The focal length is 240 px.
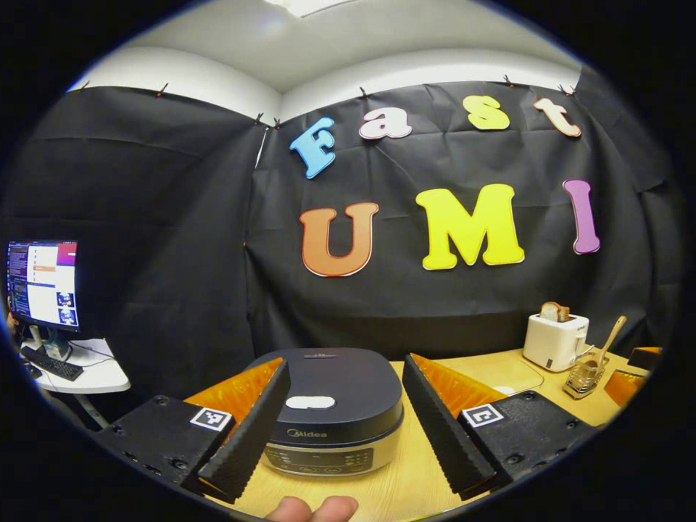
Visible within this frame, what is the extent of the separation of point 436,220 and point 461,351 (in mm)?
502

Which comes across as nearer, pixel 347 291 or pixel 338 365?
pixel 338 365

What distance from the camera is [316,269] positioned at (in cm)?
82.7

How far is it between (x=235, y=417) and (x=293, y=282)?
796mm

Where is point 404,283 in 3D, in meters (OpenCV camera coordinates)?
(0.179, 0.083, 0.714)

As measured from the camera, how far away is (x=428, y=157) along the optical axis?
0.712 m

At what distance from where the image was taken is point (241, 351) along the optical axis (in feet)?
2.806

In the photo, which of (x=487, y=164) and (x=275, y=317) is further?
(x=275, y=317)

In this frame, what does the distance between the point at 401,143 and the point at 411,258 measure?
509mm

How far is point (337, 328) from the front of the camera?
2.548 feet

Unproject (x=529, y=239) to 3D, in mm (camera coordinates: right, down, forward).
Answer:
(562, -78, 547)

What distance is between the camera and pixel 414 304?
2.266 ft

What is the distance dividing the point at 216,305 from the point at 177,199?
528 mm

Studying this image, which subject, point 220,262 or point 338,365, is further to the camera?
point 220,262

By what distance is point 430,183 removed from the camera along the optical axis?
0.700 m

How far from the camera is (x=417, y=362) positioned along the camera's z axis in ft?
0.420

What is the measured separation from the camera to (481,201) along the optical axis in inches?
24.33
